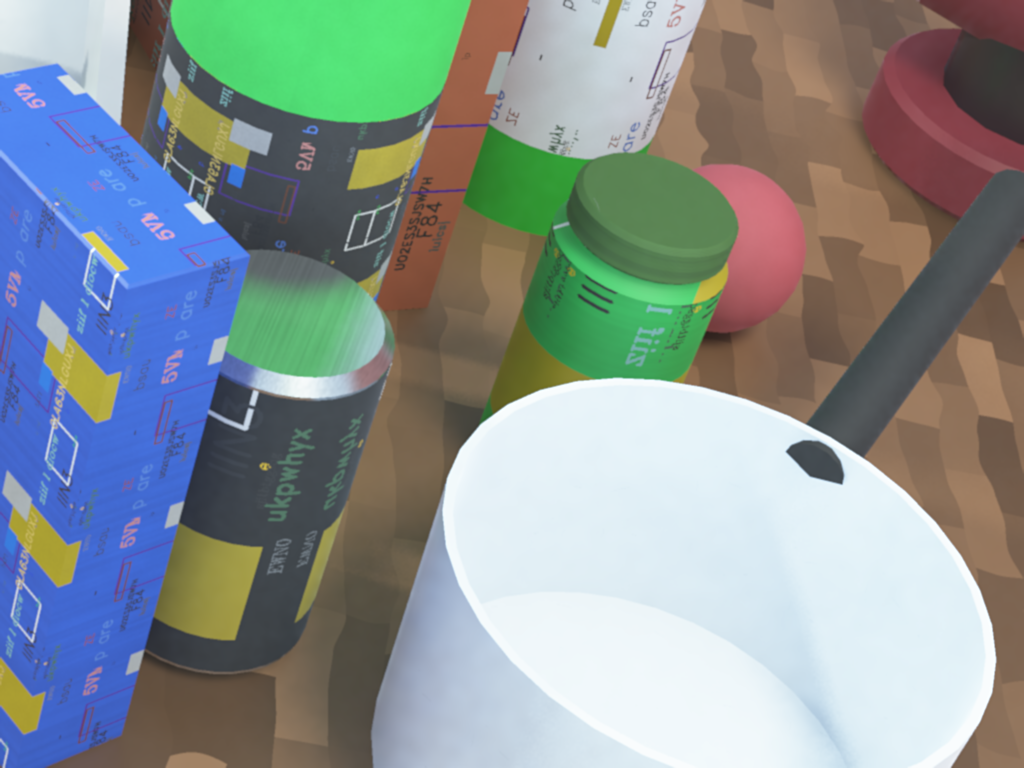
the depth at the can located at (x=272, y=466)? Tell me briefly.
Relative to the camera, the can located at (x=272, y=466) sits at a depth of 68.3 cm.
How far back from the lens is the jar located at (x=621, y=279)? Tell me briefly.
The distance between the lens and the jar located at (x=621, y=279) is 78.4 cm.
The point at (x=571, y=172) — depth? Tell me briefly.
The estimated depth of the point at (x=571, y=172) from the camera is 96.1 cm.
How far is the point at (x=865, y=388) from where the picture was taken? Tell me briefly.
The camera sees the point at (x=865, y=388) at a depth of 78.2 cm.
